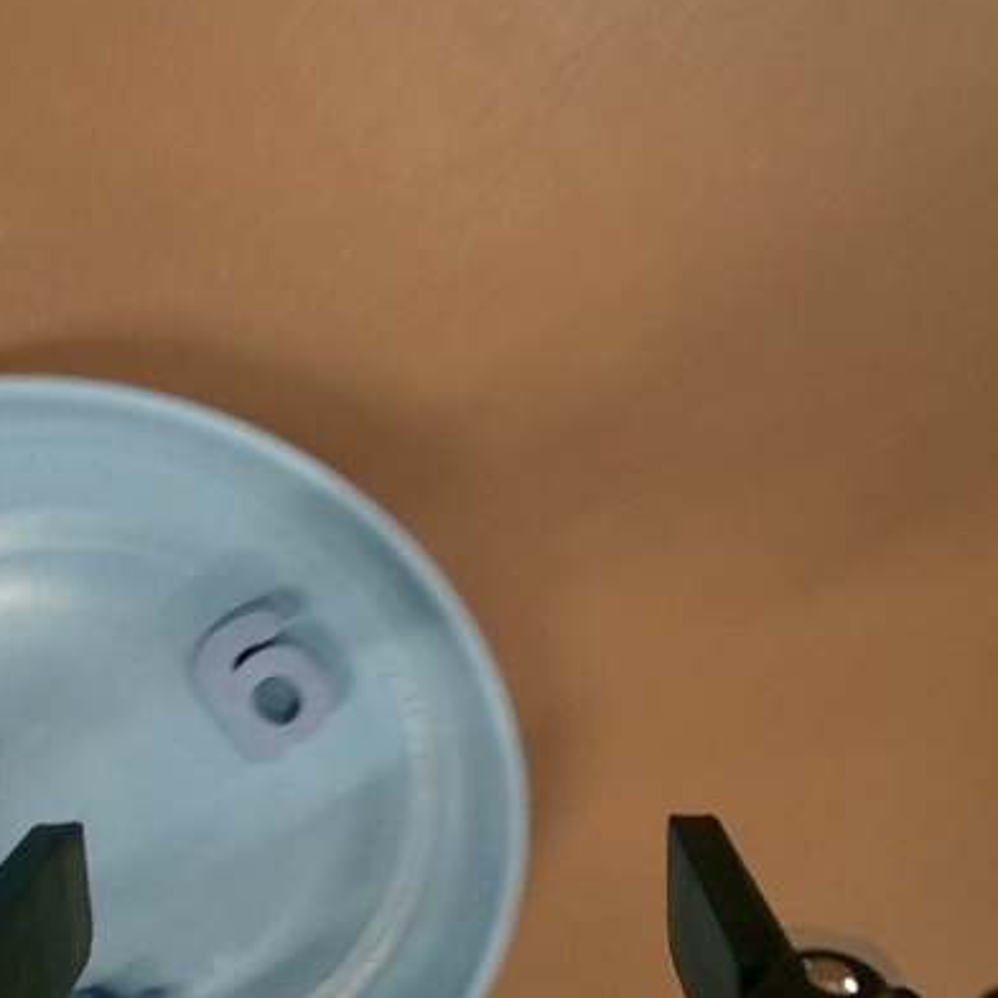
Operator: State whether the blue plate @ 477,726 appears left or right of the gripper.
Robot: right
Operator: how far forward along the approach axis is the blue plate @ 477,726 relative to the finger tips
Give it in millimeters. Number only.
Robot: 49
